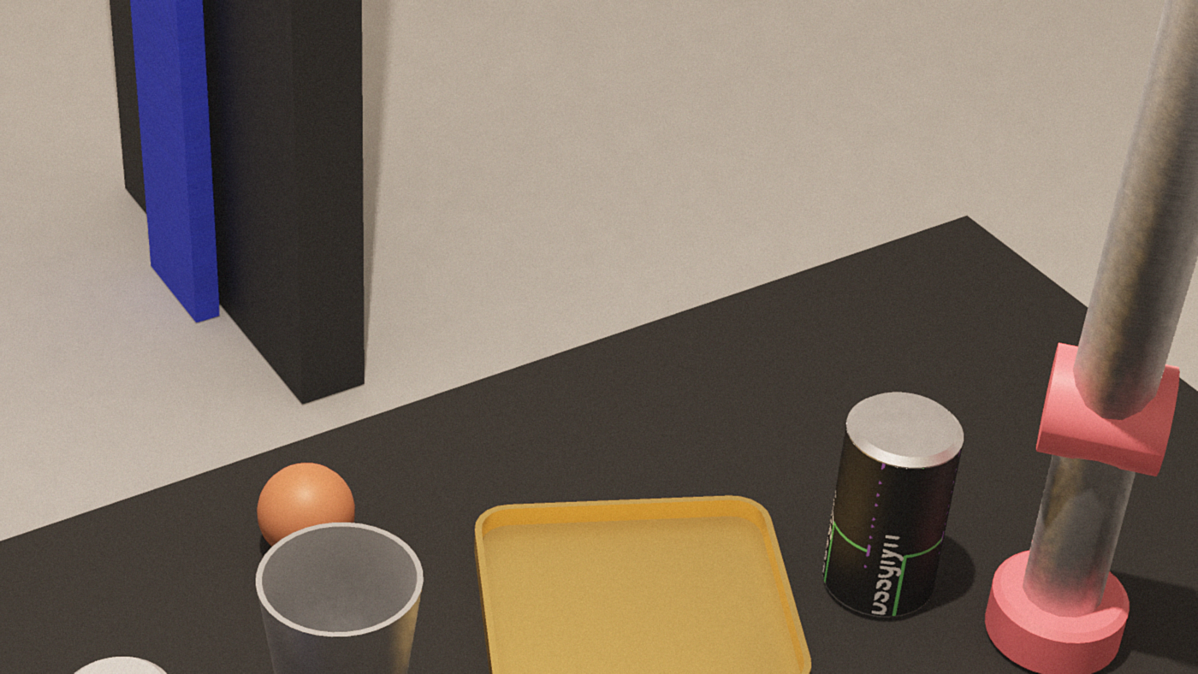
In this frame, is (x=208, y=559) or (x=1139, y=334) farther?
(x=208, y=559)

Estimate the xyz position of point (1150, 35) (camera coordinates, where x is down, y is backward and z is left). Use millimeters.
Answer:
(-512, -3754, -936)

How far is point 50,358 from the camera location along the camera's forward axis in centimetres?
287.1

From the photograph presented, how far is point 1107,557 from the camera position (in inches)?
48.46

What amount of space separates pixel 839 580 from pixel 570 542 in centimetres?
16.3

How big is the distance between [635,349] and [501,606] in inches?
10.60

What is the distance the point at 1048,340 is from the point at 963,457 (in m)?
0.15

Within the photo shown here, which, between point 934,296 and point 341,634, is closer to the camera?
point 341,634

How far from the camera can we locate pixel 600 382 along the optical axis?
4.775 ft

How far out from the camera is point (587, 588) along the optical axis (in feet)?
4.24

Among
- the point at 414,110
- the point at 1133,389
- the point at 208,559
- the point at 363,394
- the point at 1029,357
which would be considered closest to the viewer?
the point at 1133,389

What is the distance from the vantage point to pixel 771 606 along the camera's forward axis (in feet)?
4.23

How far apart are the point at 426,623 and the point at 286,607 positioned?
12.1cm

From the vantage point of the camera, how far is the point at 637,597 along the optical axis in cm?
128.9

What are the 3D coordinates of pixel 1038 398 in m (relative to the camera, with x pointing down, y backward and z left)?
(0.041, -1.470, -0.292)

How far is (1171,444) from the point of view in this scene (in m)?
1.44

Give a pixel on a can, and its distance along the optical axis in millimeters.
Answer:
(892, 504), 1235 millimeters

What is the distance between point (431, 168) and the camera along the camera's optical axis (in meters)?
3.29
